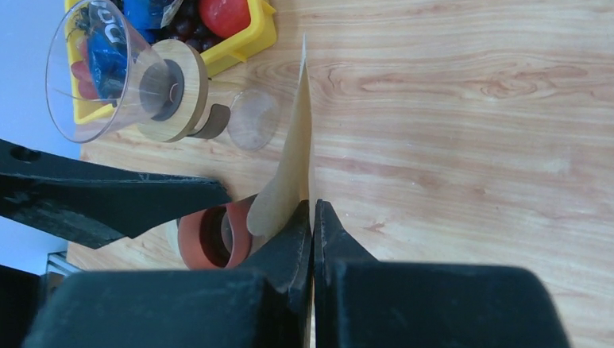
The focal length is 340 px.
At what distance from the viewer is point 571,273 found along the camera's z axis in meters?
0.288

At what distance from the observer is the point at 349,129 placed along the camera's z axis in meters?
0.390

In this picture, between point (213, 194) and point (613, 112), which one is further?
point (613, 112)

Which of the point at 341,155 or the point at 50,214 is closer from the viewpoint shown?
the point at 50,214

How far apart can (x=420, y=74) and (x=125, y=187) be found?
306 millimetres

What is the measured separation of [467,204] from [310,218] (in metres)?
0.265

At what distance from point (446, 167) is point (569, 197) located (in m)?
0.104

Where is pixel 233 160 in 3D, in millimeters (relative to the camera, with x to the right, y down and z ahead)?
(-102, -20, 473)

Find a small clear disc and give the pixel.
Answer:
[253,119]

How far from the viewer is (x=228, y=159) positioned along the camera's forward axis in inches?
18.78

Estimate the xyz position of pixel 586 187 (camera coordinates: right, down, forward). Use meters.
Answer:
(0.239, 0.012, 0.284)

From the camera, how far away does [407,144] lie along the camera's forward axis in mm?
358

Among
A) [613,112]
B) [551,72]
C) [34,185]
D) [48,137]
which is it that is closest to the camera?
[34,185]

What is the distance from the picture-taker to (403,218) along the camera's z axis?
1.176 feet

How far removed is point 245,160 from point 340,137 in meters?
0.142

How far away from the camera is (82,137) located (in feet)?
0.884

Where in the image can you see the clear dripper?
(100, 65)

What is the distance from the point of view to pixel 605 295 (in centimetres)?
27.6

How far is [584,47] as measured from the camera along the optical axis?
28.6 cm
